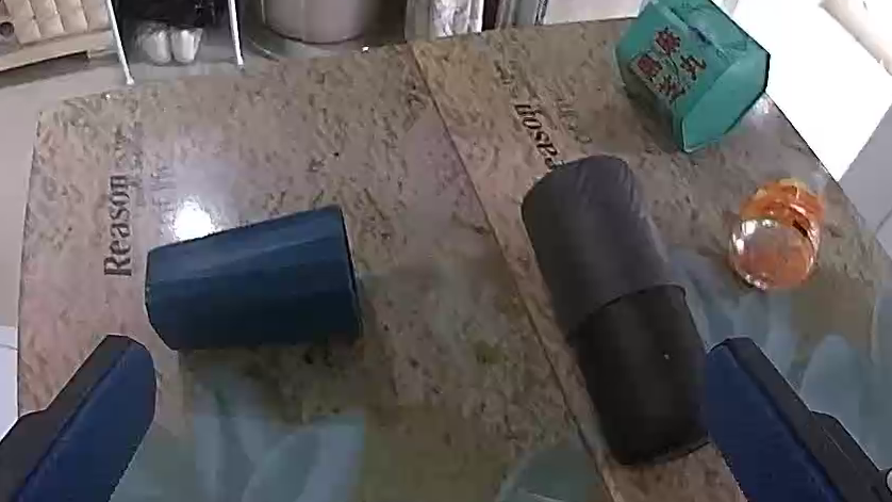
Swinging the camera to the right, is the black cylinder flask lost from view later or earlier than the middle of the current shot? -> Later.
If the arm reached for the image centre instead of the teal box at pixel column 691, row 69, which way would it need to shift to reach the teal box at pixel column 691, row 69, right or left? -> Right.
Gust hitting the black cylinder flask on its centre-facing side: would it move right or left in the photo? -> Right.
